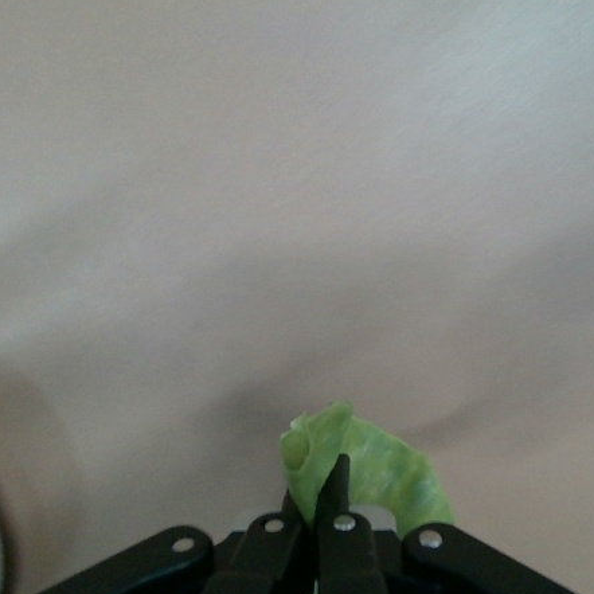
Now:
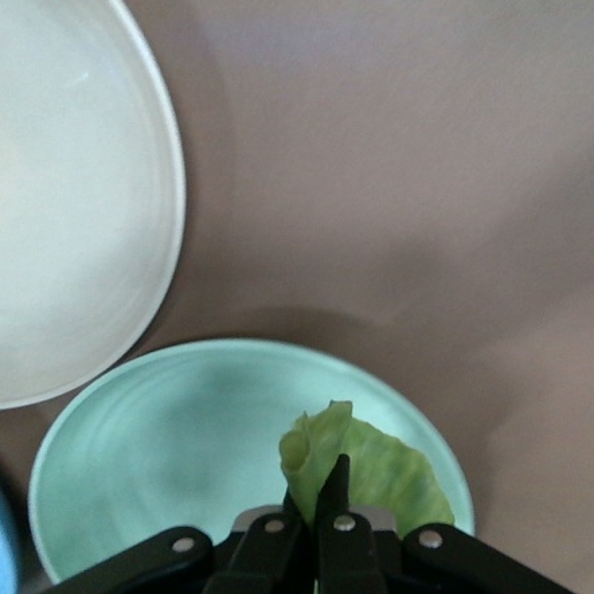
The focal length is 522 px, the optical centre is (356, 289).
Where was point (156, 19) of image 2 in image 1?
out of view
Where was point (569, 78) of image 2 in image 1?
hidden
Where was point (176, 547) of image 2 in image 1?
on the gripper
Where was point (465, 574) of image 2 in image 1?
on the gripper
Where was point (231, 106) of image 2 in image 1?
[29, 523]
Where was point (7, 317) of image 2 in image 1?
out of view
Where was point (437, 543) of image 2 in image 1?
on the gripper
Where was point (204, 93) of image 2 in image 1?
[14, 514]
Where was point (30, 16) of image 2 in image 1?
out of view
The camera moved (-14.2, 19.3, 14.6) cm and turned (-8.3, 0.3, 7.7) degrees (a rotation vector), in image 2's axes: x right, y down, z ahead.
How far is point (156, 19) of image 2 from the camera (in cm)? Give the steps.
Same point in image 1: out of view, so can't triangulate
Depth ≈ 18.3 cm
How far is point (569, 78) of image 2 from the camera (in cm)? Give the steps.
Same point in image 1: hidden, so can't triangulate
Depth ≈ 18.9 cm
